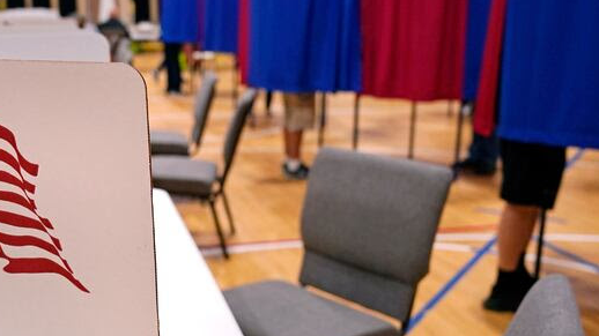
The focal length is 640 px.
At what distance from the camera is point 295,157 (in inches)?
198

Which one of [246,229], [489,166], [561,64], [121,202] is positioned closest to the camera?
[121,202]

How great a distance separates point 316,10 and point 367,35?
0.42m

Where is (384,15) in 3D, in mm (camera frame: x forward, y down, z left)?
(4379, -1030, -573)

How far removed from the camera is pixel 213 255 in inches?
135

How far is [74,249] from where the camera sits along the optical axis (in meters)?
0.64

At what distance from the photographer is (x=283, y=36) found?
437 cm

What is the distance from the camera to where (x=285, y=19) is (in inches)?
171

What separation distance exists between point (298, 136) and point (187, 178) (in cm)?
182

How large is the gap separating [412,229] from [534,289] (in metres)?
0.74

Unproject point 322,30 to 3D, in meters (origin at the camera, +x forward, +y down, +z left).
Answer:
(4.41, -0.94, -0.15)

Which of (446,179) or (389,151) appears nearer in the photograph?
(446,179)

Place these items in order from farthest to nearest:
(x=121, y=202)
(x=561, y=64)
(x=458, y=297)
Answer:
1. (x=458, y=297)
2. (x=561, y=64)
3. (x=121, y=202)

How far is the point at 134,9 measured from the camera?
15763 millimetres

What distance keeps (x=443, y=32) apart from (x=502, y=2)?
1894 millimetres

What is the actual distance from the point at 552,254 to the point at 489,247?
333 millimetres

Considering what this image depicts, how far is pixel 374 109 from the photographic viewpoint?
8.63 meters

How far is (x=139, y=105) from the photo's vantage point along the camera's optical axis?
1.92 ft

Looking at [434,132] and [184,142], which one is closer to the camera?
[184,142]

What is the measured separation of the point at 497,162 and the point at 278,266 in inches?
117

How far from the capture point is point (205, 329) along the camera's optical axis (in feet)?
3.85

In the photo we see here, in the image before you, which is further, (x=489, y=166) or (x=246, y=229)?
(x=489, y=166)

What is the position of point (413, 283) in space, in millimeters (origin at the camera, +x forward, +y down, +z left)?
(1860, 334, -328)
